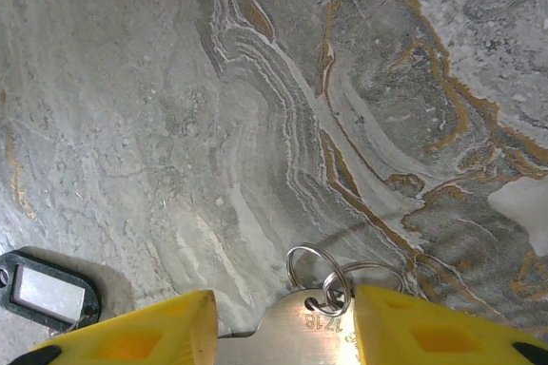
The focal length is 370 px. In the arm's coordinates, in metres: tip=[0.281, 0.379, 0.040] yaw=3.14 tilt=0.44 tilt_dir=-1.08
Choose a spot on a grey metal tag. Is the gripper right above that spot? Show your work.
Grey metal tag: at (301, 350)
Going straight down, the gripper lands at: (300, 276)
Error right in the picture ≈ 0.000 m
Error up in the picture ≈ -0.025 m
Picture right, in the arm's axes = (cos(yaw), sin(yaw)) = (cos(3.14), sin(3.14)) = (-1.000, 0.002)
Picture up, in the arm's axes = (-sin(yaw), cos(yaw)) = (-0.002, -1.000)
Move = error right × picture right + error up × picture up = 0.000 × (-1.000, 0.002) + (-0.025) × (-0.002, -1.000) = (0.000, 0.025) m
Goal = tip + move = (0.281, 0.379) + (0.000, 0.025) = (0.281, 0.404) m
Distance to move = √(0.000² + 0.025²) = 0.025 m
Lined up (within 0.02 m)? 0.025 ≥ 0.02, so no
